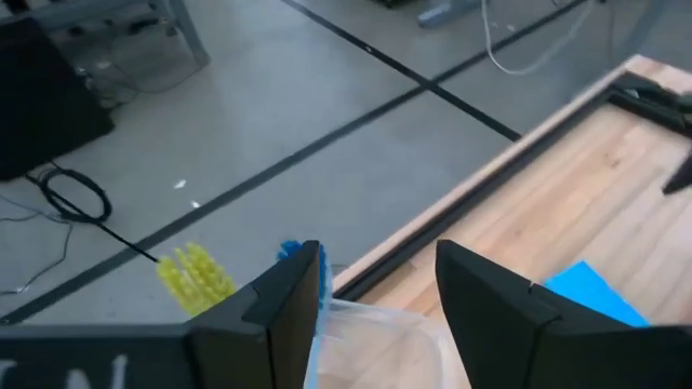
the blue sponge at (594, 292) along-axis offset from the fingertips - 9 in
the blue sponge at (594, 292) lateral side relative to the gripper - right
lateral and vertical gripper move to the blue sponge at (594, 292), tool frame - right 11 in; down 7 in
